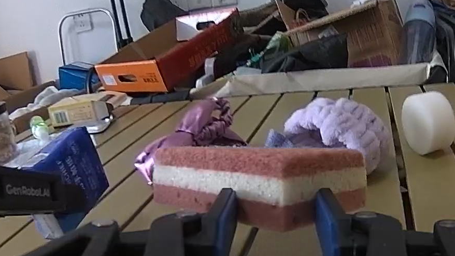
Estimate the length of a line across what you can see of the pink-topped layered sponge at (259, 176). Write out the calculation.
Physical size ≈ 2.9 cm
Endpoints: (259, 226), (260, 147)
Size in the image = √((260 − 259)² + (226 − 147)²) = 79 px
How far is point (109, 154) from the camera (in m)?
0.51
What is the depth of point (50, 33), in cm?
139.5
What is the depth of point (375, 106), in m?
0.55
